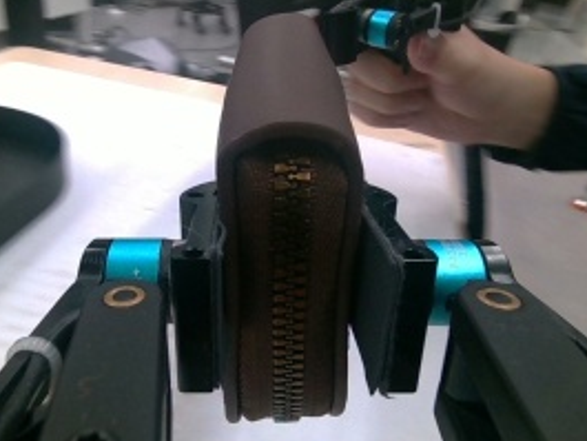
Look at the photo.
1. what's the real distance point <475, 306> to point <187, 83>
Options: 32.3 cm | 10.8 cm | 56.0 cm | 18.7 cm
56.0 cm
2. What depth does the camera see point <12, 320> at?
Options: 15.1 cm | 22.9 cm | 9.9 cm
22.9 cm
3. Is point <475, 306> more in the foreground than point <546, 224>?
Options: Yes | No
Yes
